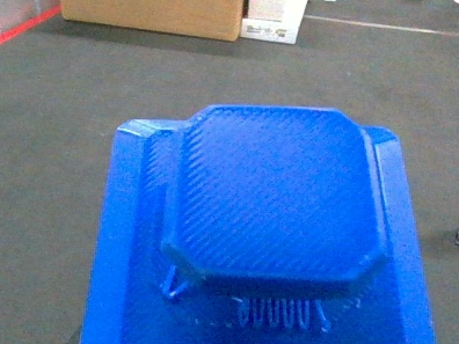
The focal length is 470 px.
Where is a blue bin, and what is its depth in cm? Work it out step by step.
Position in the image: (257, 305)
Edges: (95, 262), (423, 280)
Span in the image = √((423 - 95)² + (280 - 262)²) = 328 px
Physical span ≈ 4.8 cm
Distance = focal length × physical span / span in the image = 470 × 4.8 / 328 = 6.9 cm
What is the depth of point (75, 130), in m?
0.746
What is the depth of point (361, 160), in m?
0.068
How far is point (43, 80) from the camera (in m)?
0.906
